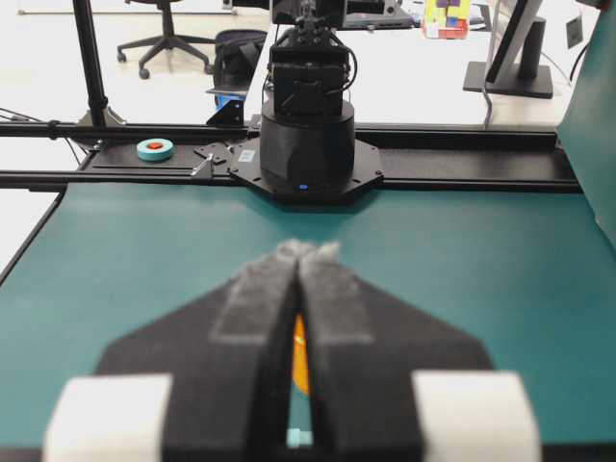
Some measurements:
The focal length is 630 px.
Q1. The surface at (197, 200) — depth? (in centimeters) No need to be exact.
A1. 74 centimeters

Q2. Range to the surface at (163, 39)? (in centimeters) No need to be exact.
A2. 363 centimeters

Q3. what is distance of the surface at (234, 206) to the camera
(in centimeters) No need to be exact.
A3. 74 centimeters

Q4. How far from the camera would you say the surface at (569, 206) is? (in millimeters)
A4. 746 millimeters

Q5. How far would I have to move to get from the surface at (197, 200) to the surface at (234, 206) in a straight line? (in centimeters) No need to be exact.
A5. 5 centimeters

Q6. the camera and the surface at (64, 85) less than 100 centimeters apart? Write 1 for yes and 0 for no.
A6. 0

